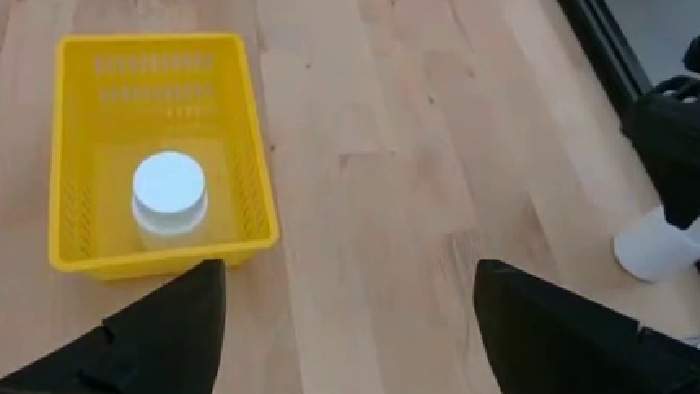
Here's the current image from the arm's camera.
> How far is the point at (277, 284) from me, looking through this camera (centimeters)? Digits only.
32.1
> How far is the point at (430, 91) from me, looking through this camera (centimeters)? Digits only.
43.2
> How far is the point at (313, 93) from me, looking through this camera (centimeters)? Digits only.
40.2
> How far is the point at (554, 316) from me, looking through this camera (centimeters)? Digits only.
8.1
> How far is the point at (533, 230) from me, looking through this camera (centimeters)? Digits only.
38.9
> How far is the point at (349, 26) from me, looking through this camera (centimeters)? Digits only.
44.6
